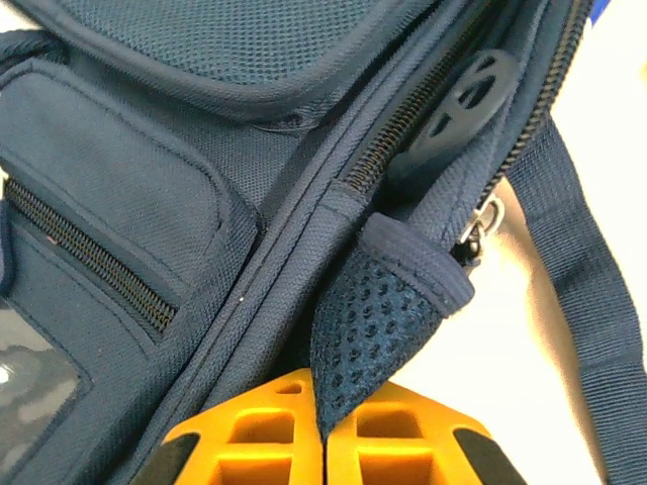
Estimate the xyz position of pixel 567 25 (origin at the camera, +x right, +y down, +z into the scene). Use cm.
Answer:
(5.2, -4.5, 8.1)

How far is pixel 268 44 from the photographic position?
10.4 cm

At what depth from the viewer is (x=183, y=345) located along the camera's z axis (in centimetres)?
9.3

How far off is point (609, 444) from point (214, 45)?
0.195m

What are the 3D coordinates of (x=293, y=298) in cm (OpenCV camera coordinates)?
(-0.6, 1.3, 8.5)

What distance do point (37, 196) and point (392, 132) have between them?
0.108 meters

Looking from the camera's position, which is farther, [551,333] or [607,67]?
[607,67]

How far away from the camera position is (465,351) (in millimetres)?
168

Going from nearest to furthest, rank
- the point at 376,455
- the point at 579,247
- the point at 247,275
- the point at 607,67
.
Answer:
the point at 376,455 < the point at 247,275 < the point at 579,247 < the point at 607,67

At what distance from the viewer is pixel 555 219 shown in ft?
0.511

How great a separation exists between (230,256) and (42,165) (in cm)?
7.4

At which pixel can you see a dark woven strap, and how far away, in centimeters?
(591, 303), 15.2 centimeters

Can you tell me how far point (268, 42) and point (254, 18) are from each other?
11mm

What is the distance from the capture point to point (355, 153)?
9.0 cm

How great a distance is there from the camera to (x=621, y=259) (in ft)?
0.556

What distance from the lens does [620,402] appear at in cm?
14.8

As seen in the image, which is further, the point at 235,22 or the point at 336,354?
the point at 235,22

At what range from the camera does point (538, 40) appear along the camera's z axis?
0.269ft
